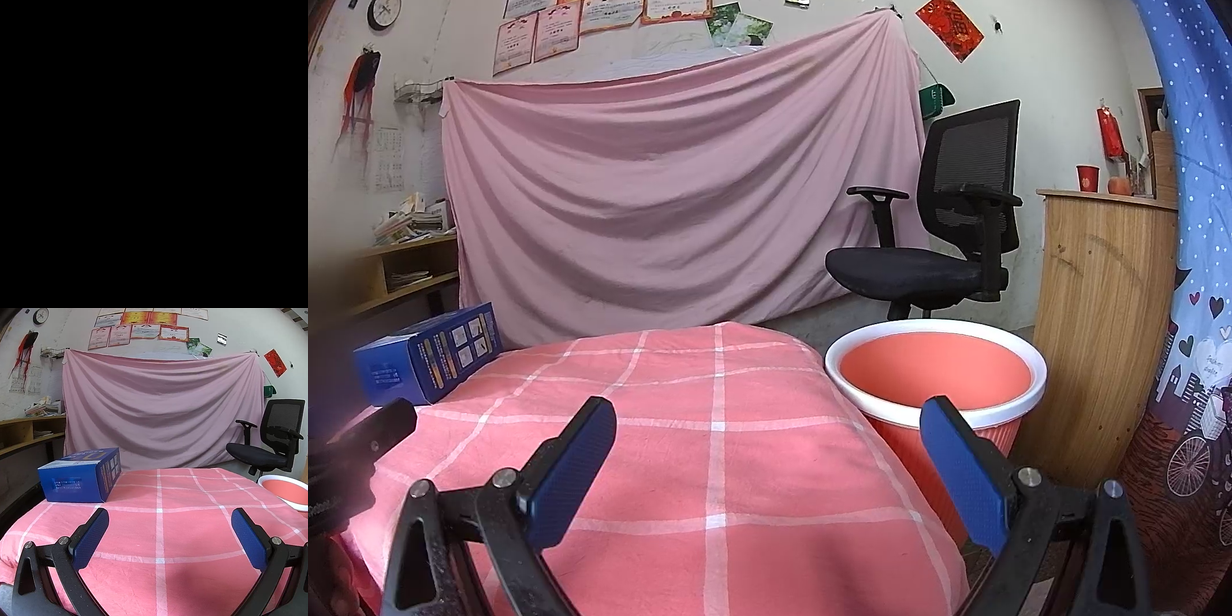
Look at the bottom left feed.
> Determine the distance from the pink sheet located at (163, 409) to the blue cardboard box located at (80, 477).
38.8 in.
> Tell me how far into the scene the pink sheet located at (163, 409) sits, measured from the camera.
43.0 in.
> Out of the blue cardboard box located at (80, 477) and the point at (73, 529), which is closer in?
The point at (73, 529).
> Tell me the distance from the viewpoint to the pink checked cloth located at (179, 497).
10.9 in.
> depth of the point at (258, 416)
42.6 in.
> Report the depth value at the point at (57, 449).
47.9 in.
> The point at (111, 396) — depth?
40.9 in.
